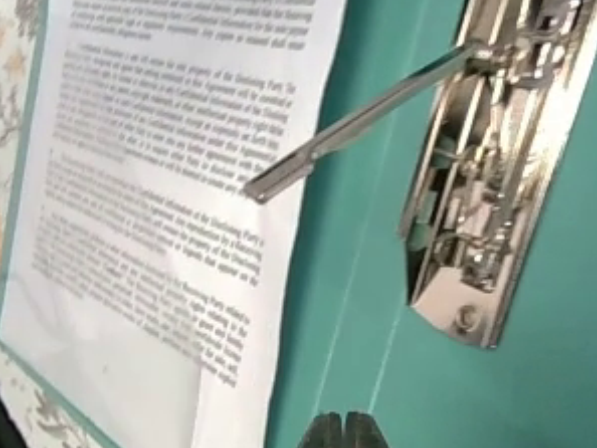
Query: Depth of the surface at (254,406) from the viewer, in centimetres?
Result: 24.7
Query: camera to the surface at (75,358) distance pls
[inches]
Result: 13.3
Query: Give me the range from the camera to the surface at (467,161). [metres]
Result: 0.193
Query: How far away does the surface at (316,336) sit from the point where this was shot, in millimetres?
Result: 231
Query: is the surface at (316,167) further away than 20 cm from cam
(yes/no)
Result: Yes.
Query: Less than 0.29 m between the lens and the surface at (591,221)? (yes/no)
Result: Yes.
